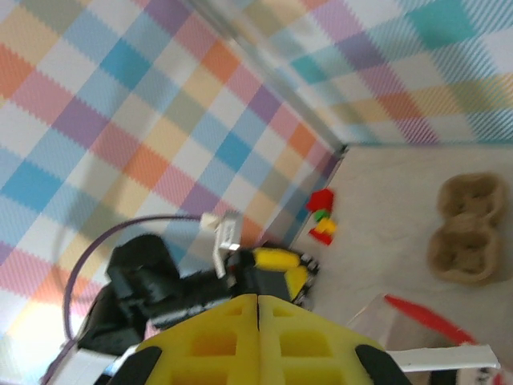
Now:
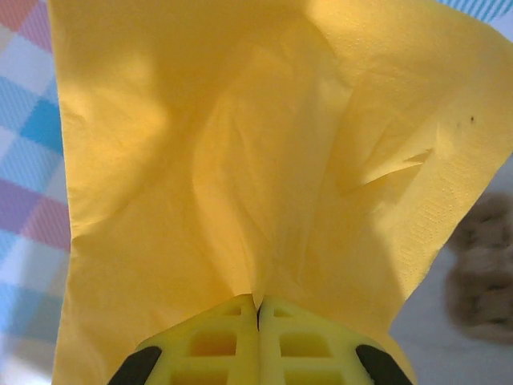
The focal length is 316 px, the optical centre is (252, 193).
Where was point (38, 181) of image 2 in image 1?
[108, 109]
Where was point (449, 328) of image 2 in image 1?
[428, 277]
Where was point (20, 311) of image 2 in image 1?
[79, 213]
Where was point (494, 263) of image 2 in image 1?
[473, 226]
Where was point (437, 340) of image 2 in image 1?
[416, 286]
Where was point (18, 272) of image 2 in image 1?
[82, 181]
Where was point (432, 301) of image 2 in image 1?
[419, 257]
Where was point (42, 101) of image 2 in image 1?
[120, 42]
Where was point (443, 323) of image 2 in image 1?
[424, 274]
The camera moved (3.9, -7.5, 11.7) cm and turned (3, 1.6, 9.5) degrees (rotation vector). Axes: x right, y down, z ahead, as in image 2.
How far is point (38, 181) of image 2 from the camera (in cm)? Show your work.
Match in image 1: (108, 109)
Lens distortion: small
With the camera's turn undone = (108, 109) rotated by (-3, -1.6, -9.5) degrees = (88, 151)
Shift in x = 88 - 38 = 50 px
Pixels from centre = 88 - 252 = -164 px
Depth = (focal length × move right - pixels from centre × move ahead) / shift = (316 × 3.9 - (-164) × 11.7) / 50 = (1232.4 - (-1918.8)) / 50 = 3151.2 / 50 = 63.0 cm
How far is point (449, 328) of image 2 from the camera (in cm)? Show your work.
Match in image 1: (428, 277)
Lens distortion: small
With the camera's turn undone = (428, 277) rotated by (-3, -1.6, -9.5) degrees = (432, 264)
Shift in y = 264 - 328 = -64 px
Pixels from centre = 264 - 193 = 71 px
Depth = (focal length × move down - pixels from centre × move ahead) / shift = (316 × (-7.5) - 71 × 11.7) / (-64) = (-2370 - 830.7) / (-64) = -3200.7 / (-64) = 50.0 cm
